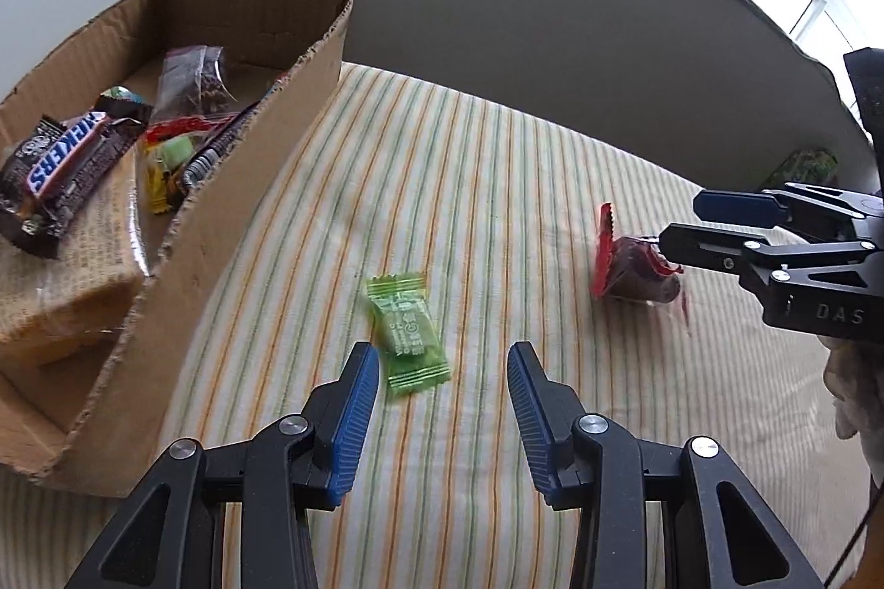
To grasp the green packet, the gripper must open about 2.1 centimeters.
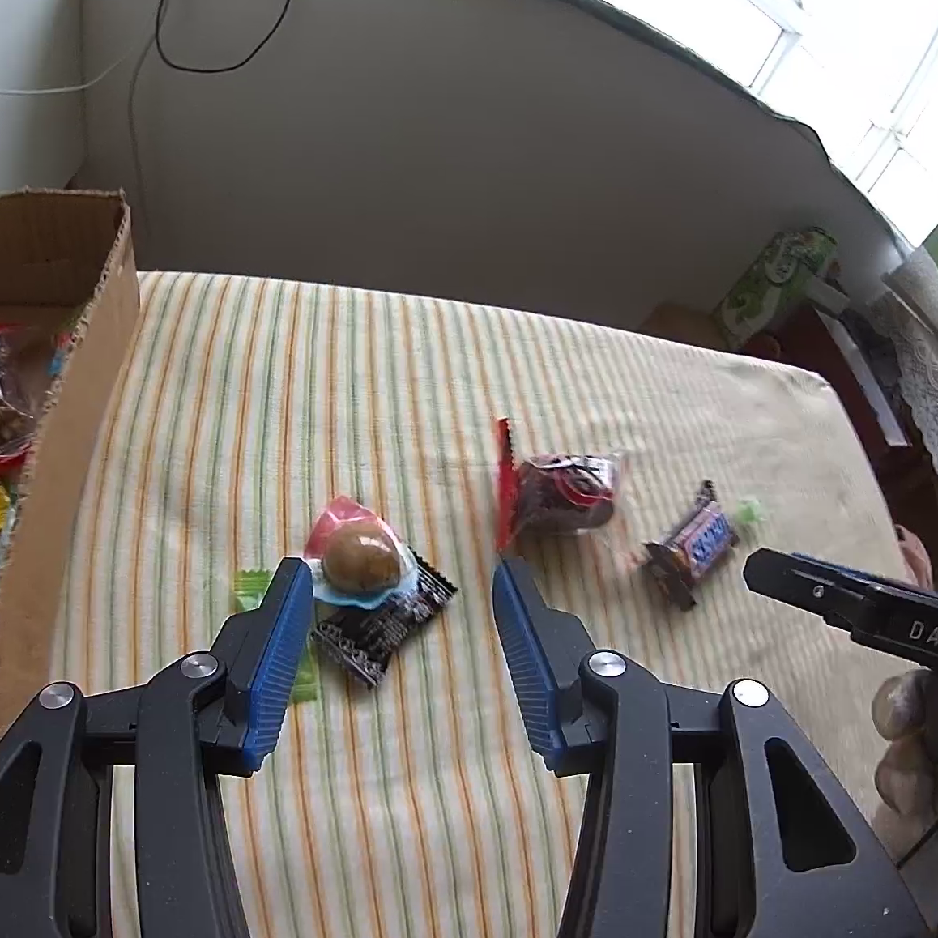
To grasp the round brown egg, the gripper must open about 2.6 centimeters.
